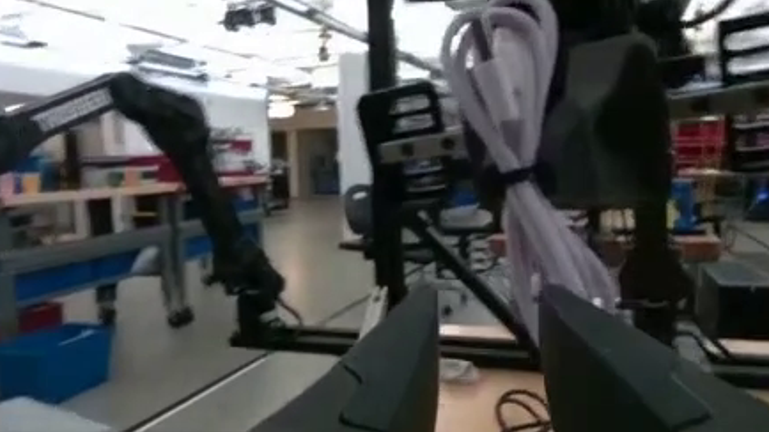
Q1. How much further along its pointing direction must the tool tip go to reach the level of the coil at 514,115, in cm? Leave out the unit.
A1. 5.9

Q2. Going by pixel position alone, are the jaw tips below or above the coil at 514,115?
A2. Below.

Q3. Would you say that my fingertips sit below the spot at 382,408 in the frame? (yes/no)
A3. No.

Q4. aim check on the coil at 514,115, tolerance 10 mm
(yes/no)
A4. No.

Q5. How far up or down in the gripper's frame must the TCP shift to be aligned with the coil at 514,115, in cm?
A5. up by 2.5

